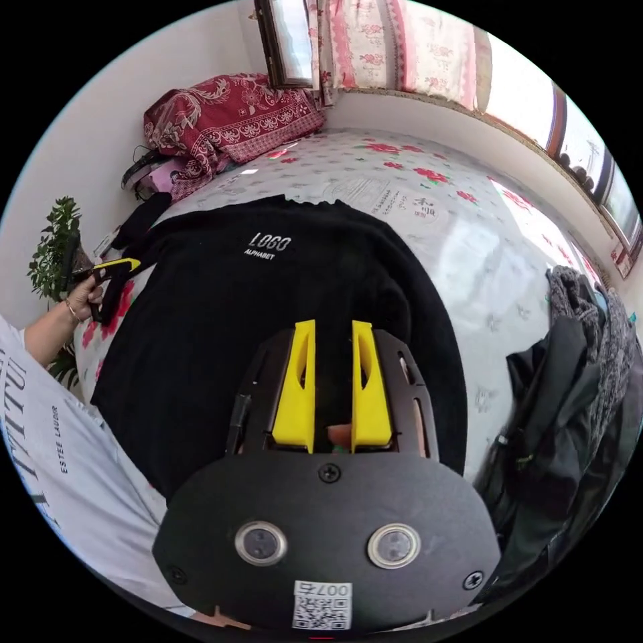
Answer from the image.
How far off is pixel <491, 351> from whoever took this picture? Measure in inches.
8.4 in

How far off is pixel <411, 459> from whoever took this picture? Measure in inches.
1.8 in

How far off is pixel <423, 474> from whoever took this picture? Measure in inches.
1.6 in

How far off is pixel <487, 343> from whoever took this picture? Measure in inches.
8.6 in

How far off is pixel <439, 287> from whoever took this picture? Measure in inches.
10.3 in

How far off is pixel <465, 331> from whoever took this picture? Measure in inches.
9.0 in

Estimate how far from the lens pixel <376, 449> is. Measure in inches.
2.3 in

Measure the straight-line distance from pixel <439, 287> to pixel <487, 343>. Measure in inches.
4.6 in

